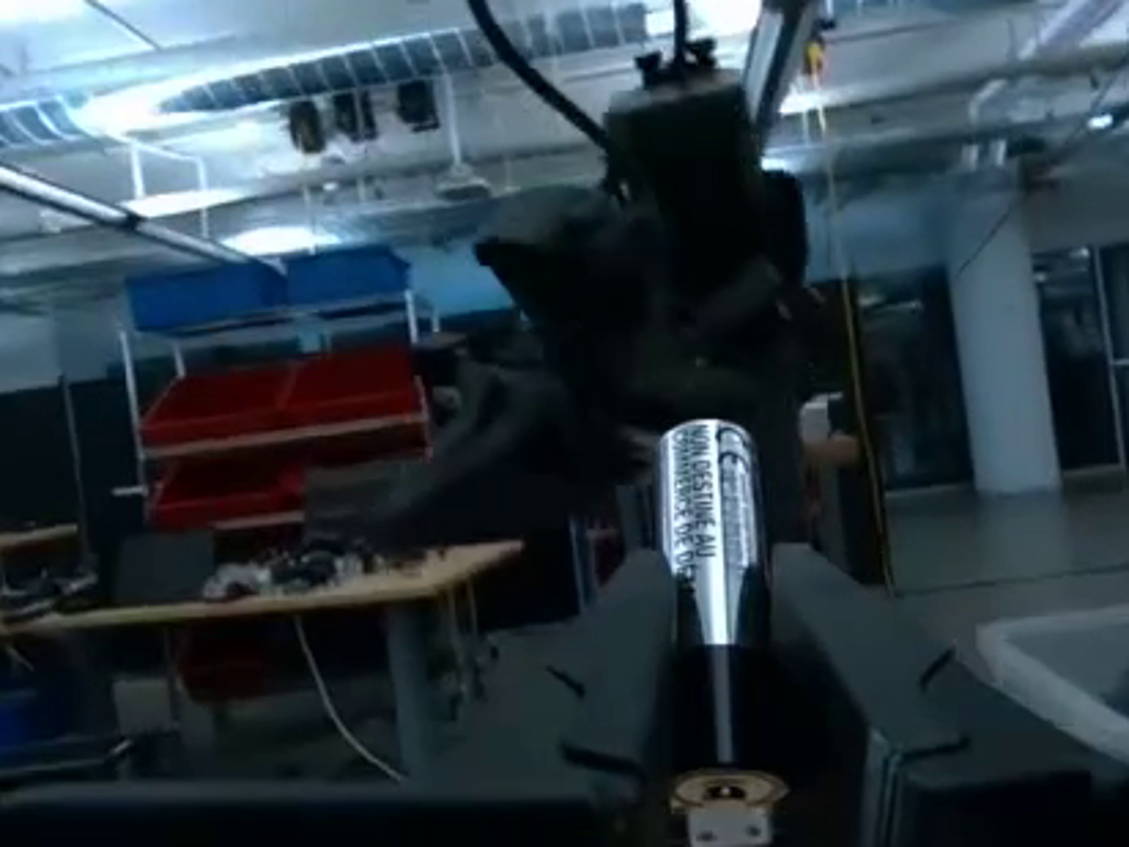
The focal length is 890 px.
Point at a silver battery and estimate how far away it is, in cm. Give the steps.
Location: (708, 475)
Endpoints: (659, 533), (763, 533)
Span in pixels = 763 - 659 = 104 px
Actual span ≈ 1.3 cm
Depth = focal length · actual span / span in pixels = 890 · 1.3 / 104 = 11.1 cm
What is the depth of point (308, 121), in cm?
401.8
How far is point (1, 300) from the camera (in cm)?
412.1
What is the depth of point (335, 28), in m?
3.469
